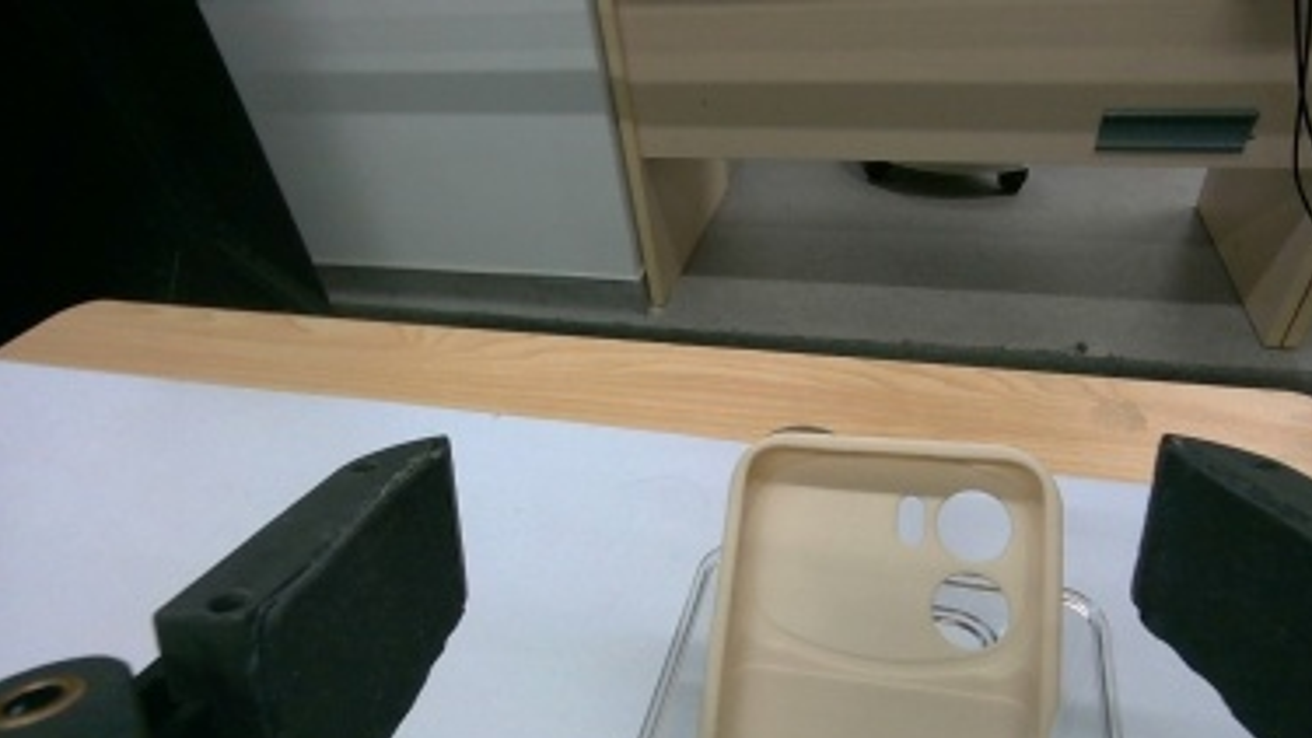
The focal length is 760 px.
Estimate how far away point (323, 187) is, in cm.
158.1
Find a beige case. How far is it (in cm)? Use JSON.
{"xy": [876, 725], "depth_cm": 17.8}
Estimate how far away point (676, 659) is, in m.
0.260
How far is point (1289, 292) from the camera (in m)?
1.298
